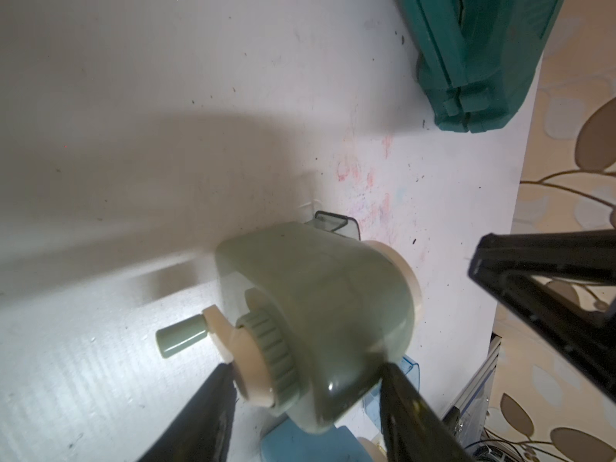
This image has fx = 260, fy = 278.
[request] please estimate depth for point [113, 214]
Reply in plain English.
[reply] Looks like 103mm.
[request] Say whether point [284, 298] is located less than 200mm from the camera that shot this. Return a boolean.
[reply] true
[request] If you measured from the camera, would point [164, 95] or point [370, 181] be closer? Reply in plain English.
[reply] That's point [164, 95].
